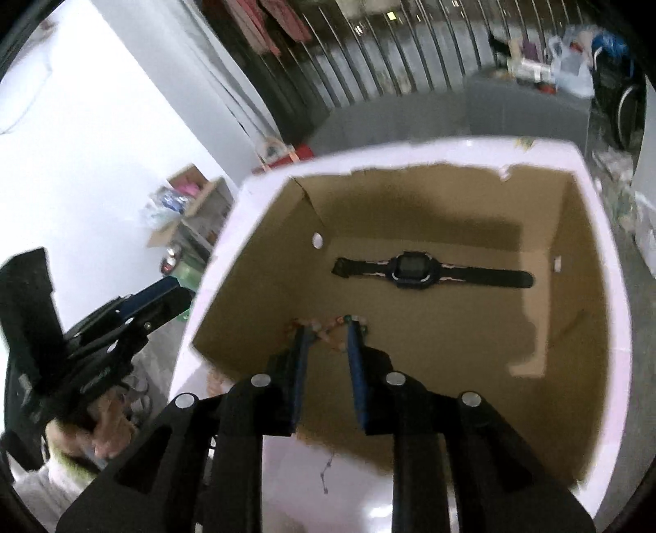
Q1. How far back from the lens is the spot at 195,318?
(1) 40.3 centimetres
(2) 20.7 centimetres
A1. (1) 40.3 centimetres

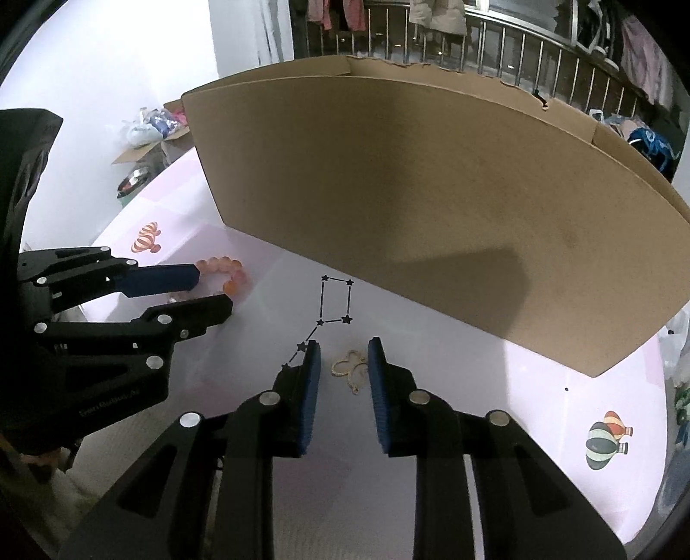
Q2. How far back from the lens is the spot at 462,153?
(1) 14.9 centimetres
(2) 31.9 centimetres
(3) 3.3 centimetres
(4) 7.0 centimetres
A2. (4) 7.0 centimetres

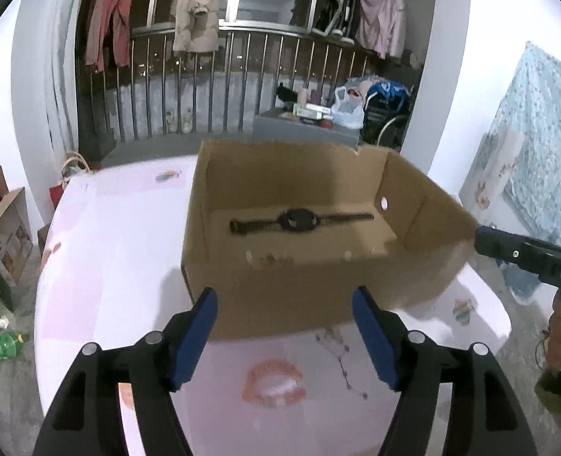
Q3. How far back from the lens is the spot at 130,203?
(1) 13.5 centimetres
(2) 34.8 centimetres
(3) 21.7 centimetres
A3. (2) 34.8 centimetres

